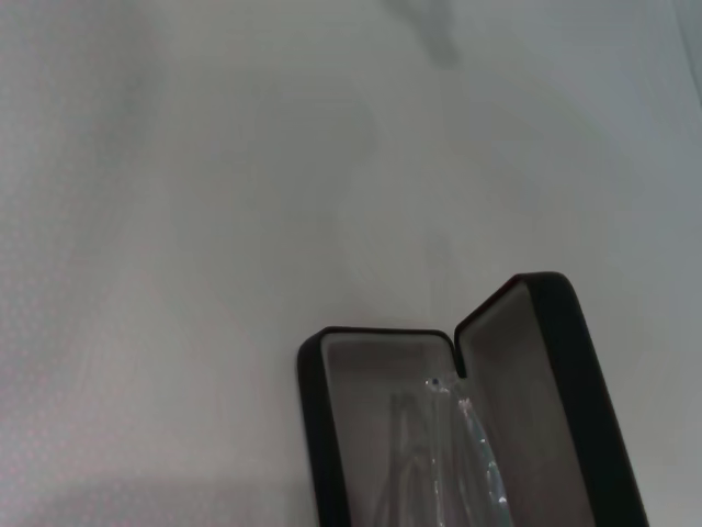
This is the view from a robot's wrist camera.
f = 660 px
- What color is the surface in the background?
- Pale grey
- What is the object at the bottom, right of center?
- An open glasses case
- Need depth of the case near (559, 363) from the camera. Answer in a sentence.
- Seen from the camera, the case near (559, 363) lies at a depth of 7.3 inches.
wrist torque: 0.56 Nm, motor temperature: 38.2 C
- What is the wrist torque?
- 0.56 Nm
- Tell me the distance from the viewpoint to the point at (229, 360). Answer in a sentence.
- The distance between the lens and the point at (229, 360) is 7.8 inches.
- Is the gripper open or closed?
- Can't tell; it isn't in view
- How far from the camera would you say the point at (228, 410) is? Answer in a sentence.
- In camera coordinates, the point at (228, 410) has a depth of 7.6 inches.
